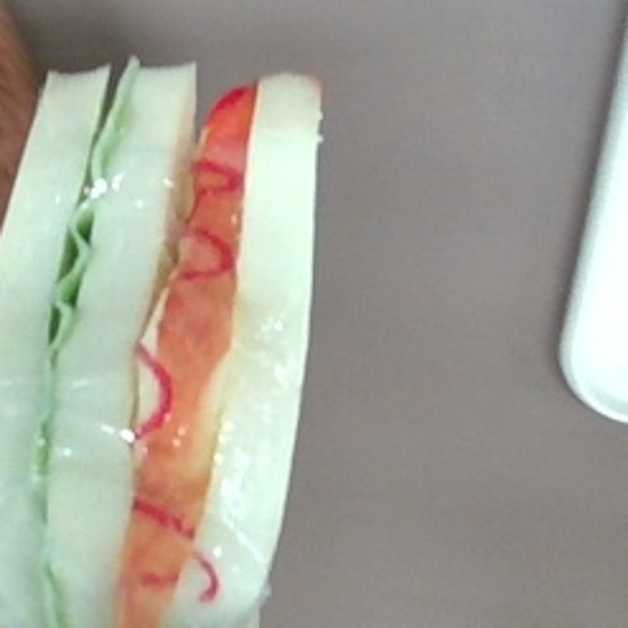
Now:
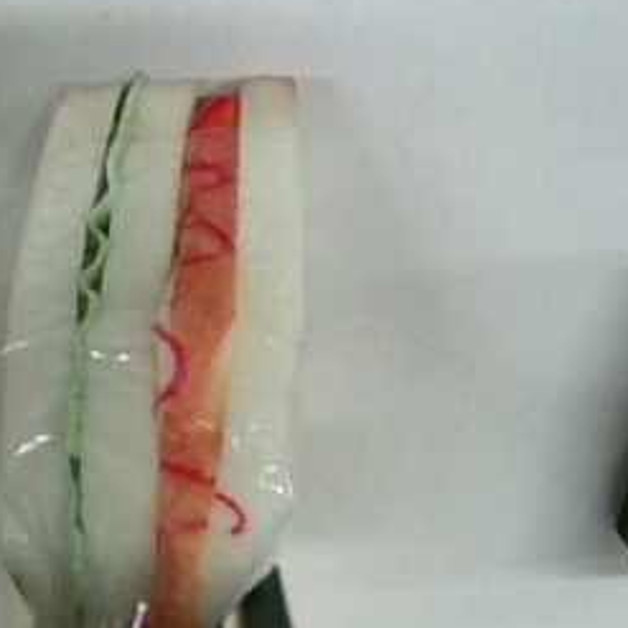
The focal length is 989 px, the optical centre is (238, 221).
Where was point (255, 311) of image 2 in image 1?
moved
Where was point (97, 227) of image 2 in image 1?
moved
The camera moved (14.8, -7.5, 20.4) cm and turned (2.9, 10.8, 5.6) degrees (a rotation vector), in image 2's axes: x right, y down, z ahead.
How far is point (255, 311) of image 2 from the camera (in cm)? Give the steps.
Match in image 1: it moved, so can't triangulate
Depth by eye: about 15.5 cm
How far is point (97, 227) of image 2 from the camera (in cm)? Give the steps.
Match in image 1: it moved, so can't triangulate
Depth by eye: about 16.1 cm
